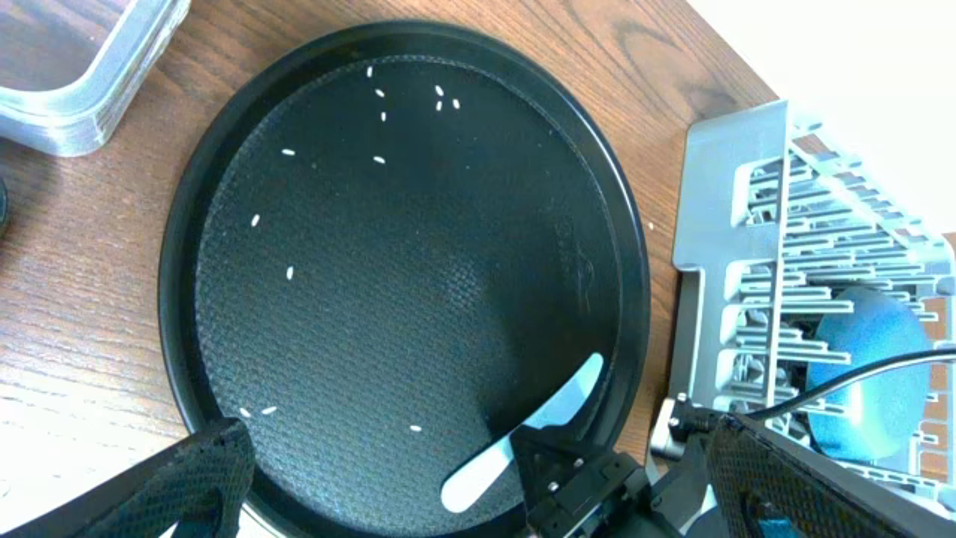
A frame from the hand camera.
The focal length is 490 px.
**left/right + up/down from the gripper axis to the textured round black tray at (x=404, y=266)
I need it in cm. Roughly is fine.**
5 left; 7 down

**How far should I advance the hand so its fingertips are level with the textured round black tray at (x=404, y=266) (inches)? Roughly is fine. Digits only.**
9

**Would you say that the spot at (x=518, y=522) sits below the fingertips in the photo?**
yes

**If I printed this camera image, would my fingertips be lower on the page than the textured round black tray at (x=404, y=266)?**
yes

